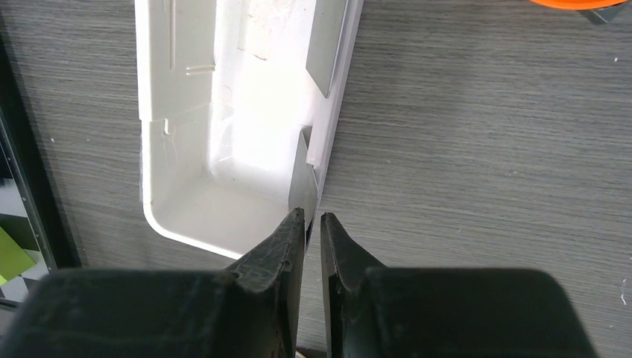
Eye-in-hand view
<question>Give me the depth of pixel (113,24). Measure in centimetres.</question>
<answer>about 21.2 cm</answer>
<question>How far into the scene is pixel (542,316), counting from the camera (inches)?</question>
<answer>about 1.2 in</answer>
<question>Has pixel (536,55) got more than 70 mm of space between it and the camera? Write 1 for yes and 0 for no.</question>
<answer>1</answer>
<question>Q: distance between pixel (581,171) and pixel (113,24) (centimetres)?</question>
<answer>about 30.5 cm</answer>
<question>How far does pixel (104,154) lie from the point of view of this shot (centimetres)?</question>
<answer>about 25.4 cm</answer>
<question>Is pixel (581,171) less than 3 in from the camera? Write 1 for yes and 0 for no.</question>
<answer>0</answer>
